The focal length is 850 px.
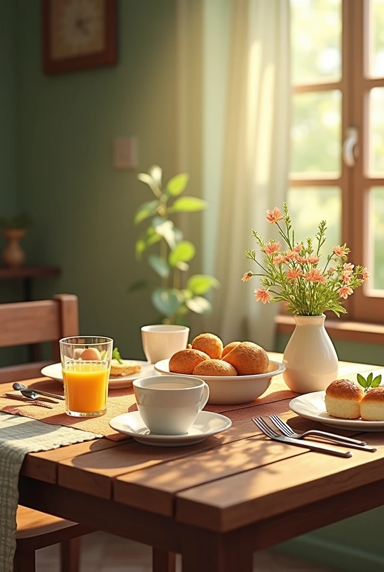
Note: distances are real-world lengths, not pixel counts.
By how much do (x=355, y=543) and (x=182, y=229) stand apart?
1.18 metres

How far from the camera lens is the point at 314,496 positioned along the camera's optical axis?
3.66 ft

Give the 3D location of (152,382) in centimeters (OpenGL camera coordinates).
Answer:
(-6, -15, -136)

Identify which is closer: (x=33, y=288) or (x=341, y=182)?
(x=341, y=182)

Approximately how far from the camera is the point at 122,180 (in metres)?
3.19

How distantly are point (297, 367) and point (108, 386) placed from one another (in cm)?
37

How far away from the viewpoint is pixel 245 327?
289 cm

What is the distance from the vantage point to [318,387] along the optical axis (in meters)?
1.65

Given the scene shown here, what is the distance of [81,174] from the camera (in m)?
3.32

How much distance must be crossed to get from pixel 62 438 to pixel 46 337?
2.84 feet

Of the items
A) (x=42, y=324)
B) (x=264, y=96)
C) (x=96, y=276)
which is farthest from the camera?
(x=96, y=276)

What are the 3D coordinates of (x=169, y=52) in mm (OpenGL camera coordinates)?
(-80, 827, -3023)

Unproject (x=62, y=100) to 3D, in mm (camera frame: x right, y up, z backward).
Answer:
(-511, 731, -3365)

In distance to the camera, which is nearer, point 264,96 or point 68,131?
point 264,96

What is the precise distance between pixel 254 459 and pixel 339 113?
1871 millimetres

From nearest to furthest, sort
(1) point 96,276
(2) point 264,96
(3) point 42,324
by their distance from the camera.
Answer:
1. (3) point 42,324
2. (2) point 264,96
3. (1) point 96,276

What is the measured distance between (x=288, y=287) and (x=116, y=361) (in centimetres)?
40

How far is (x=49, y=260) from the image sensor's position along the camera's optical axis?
347 centimetres

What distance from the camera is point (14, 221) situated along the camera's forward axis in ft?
11.1

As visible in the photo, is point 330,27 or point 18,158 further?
point 18,158

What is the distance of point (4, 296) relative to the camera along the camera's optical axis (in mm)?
3482

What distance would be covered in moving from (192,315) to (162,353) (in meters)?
1.17

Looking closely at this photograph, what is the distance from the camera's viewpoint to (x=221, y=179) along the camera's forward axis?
294 cm
